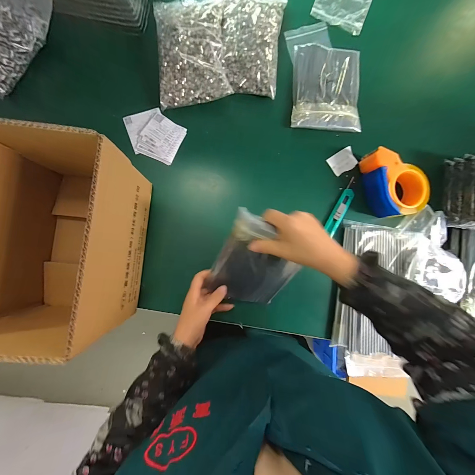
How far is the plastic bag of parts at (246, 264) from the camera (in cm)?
35.8
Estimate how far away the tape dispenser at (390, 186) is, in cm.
44.0
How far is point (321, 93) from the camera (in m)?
0.45
